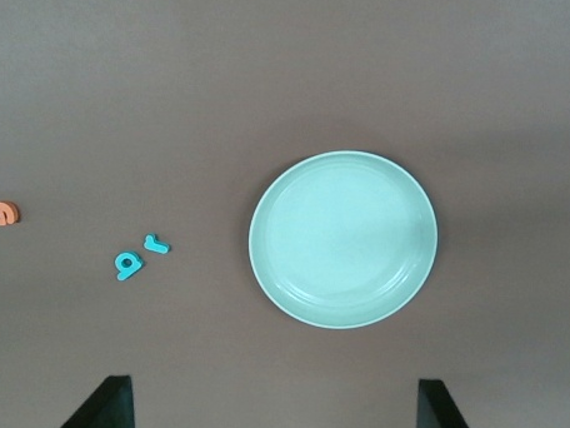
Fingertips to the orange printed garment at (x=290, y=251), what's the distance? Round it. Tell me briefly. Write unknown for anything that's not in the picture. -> unknown
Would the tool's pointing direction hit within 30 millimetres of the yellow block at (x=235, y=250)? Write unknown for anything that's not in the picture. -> unknown
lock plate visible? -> No
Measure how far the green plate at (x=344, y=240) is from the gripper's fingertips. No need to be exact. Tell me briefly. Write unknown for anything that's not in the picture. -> Looks like 370 millimetres.
